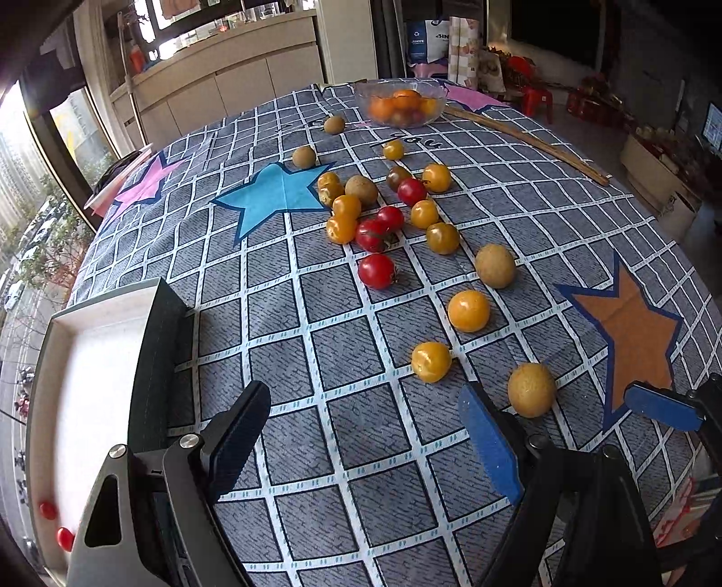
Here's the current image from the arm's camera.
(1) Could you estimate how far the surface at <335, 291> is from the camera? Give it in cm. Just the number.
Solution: 17.5
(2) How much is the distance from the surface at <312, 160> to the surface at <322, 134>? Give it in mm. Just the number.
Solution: 95
